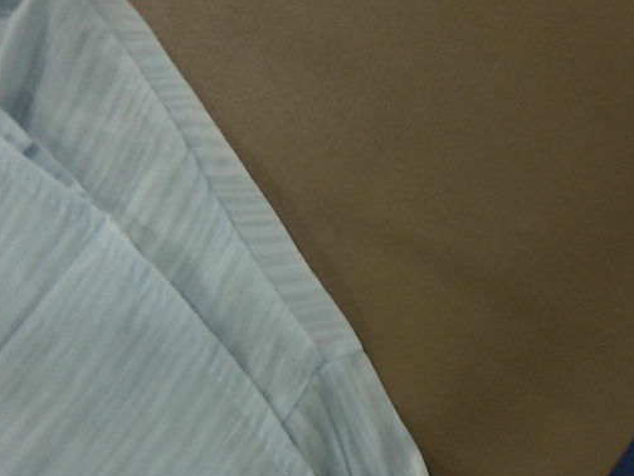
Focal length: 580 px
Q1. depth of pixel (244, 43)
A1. 17.7 centimeters

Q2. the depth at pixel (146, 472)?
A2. 16.0 centimeters

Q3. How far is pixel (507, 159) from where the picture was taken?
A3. 16.5 centimeters

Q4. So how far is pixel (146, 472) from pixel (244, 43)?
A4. 12.8 centimeters

